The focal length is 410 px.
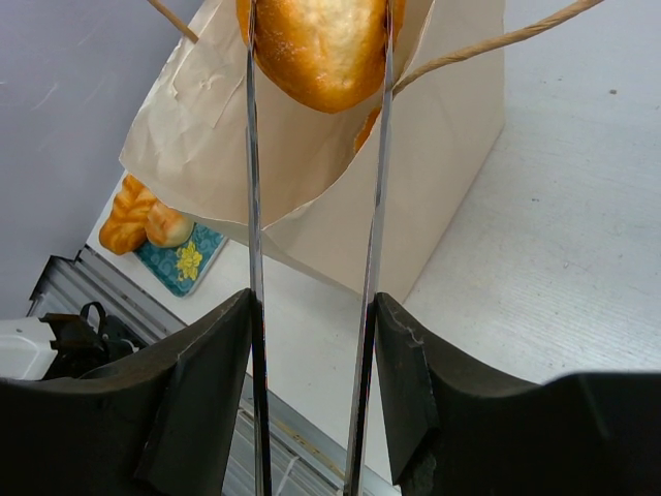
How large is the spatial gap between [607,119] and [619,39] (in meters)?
0.10

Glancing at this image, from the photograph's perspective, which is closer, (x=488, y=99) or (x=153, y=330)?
(x=488, y=99)

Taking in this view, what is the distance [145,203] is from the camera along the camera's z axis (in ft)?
2.16

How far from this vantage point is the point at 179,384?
0.07 m

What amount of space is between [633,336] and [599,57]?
30.5 cm

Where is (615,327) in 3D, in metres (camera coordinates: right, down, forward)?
(0.268, 0.069, 0.377)

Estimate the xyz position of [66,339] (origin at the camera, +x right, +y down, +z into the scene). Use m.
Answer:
(-0.335, 0.108, 0.508)

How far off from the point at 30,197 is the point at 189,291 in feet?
1.24

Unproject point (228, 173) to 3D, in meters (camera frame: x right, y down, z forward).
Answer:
(-0.075, -0.059, 0.297)

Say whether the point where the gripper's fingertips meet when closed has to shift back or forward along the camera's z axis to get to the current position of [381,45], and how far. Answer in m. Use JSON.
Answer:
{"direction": "forward", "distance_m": 0.019}

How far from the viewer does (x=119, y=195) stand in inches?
26.86

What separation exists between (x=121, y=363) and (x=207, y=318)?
0.03 m

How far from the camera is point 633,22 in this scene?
0.44 meters

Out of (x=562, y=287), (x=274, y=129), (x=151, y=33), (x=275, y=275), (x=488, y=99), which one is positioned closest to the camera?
(x=274, y=129)

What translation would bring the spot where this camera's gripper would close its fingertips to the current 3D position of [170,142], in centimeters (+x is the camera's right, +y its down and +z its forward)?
(-9.9, -9.0, 11.5)

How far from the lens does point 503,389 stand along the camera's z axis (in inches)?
2.55

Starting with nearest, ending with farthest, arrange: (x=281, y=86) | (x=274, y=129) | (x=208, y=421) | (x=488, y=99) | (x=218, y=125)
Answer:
(x=208, y=421)
(x=281, y=86)
(x=218, y=125)
(x=274, y=129)
(x=488, y=99)

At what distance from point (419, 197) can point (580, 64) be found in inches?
11.02

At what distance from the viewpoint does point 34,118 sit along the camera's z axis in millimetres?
676

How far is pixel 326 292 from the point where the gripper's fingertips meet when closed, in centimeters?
36.9

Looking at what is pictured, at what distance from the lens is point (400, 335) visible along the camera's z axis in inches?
3.95

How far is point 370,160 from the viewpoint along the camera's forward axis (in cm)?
24.4

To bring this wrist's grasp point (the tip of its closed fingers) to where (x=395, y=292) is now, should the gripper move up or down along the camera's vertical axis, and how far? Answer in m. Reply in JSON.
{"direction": "down", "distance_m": 0.024}

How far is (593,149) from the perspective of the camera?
1.389 feet

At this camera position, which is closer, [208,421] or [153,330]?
[208,421]

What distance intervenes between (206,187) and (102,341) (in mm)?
425
